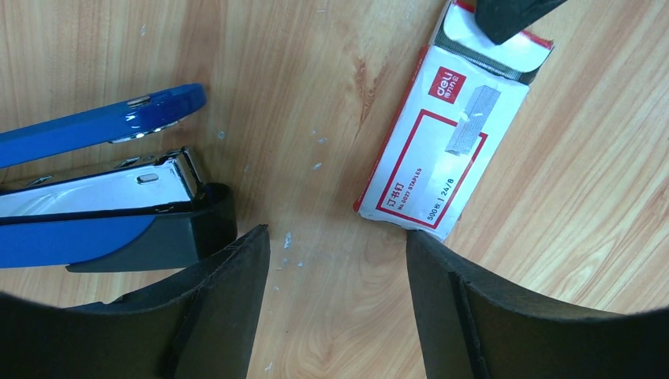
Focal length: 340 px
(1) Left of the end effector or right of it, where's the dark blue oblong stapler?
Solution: Left
